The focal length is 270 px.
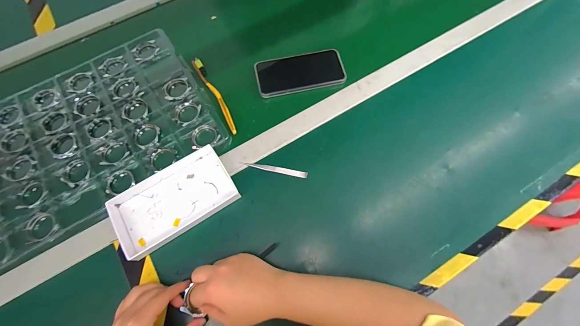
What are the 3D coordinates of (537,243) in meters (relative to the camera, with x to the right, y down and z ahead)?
(1.028, 0.334, 1.103)

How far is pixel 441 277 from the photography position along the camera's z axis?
373 mm

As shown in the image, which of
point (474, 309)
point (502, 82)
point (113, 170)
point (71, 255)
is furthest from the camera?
point (474, 309)

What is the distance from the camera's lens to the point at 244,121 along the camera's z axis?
0.478m

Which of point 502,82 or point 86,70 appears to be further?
point 502,82

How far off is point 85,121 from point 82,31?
0.720 feet

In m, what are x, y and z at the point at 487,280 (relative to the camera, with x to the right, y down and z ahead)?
(0.764, 0.456, 1.027)

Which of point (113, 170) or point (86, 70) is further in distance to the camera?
point (86, 70)

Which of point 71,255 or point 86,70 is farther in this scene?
point 86,70

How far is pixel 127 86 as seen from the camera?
504 millimetres

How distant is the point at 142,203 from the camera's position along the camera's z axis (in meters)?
0.415

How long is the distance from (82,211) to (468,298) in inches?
48.94

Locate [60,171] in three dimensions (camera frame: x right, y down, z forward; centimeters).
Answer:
(-38.4, 1.4, 44.4)

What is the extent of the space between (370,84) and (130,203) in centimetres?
45.5

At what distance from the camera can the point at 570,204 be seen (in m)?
1.136

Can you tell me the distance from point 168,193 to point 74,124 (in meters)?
0.229

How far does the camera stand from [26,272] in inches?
15.12

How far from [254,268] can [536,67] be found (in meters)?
0.788

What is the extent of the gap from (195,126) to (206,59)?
15.3 centimetres

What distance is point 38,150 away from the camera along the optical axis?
1.508 ft

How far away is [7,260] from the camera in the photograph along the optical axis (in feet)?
1.259

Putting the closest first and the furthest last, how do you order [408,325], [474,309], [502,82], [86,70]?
[408,325]
[86,70]
[502,82]
[474,309]

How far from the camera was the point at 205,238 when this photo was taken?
0.400 metres
